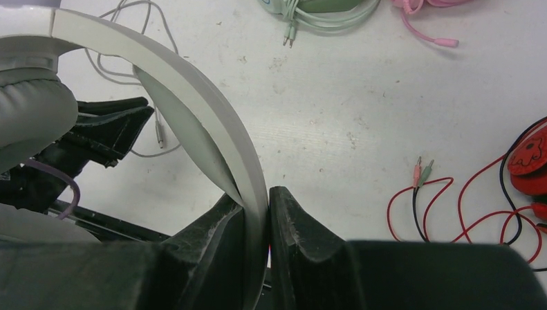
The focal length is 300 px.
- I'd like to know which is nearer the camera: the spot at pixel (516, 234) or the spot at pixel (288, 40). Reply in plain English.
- Of the spot at pixel (516, 234) and the spot at pixel (288, 40), the one in front from the camera's view is the spot at pixel (516, 234).
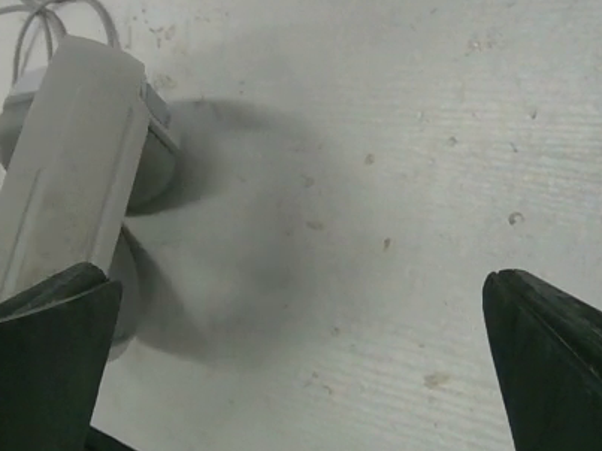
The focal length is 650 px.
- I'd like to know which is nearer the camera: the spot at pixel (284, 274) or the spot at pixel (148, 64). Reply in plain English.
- Of the spot at pixel (284, 274) and the spot at pixel (148, 64), the one in front from the camera's view is the spot at pixel (284, 274).
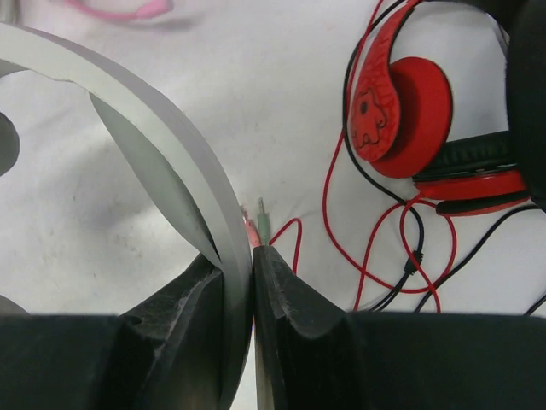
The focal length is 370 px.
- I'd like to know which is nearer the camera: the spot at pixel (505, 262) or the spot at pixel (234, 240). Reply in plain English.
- Of the spot at pixel (505, 262) and the spot at pixel (234, 240), the one in front from the camera's view is the spot at pixel (234, 240).
